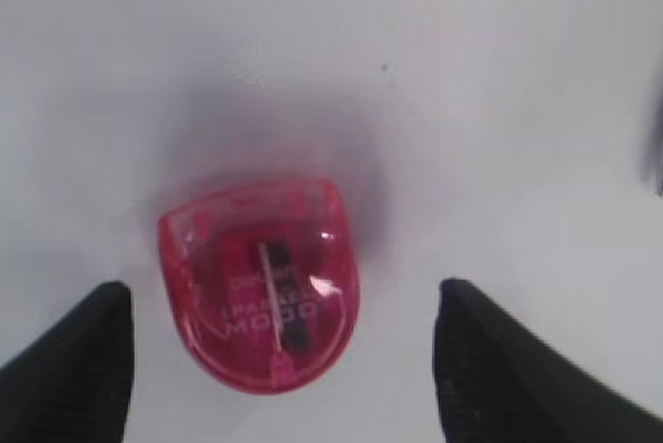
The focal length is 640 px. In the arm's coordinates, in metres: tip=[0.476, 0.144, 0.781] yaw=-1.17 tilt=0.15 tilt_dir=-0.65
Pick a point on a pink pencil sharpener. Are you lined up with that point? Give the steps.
Pink pencil sharpener: at (256, 297)
Where the gripper would land: (285, 325)
Error right in the image ~ -0.006 m
Error up in the image ~ 0.006 m
Image right, in the arm's axes = (cos(yaw), sin(yaw)) = (cos(-1.17), sin(-1.17)) = (0.390, -0.921)
Image up, in the arm's axes = (-sin(yaw), cos(yaw)) = (0.921, 0.390)
Move = error right * image right + error up * image up = -0.006 * (0.390, -0.921) + 0.006 * (0.921, 0.390) = (0.003, 0.008) m
Target = tip + move = (0.476, 0.144) + (0.003, 0.008) = (0.479, 0.152) m
Distance to move = sqrt(0.003**2 + 0.008**2) = 0.009 m
Lined up (within 0.02 m)? 0.009 < 0.02, so yes
